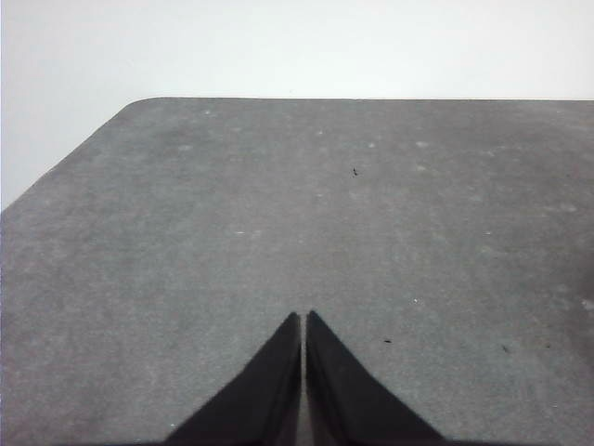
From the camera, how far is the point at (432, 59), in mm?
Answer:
about 671 millimeters
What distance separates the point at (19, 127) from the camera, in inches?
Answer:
about 27.9 inches
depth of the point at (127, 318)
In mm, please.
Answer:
about 284 millimeters
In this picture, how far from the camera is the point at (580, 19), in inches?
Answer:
about 25.3 inches
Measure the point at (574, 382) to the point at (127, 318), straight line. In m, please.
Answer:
about 0.279 meters
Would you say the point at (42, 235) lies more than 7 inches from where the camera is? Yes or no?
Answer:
yes
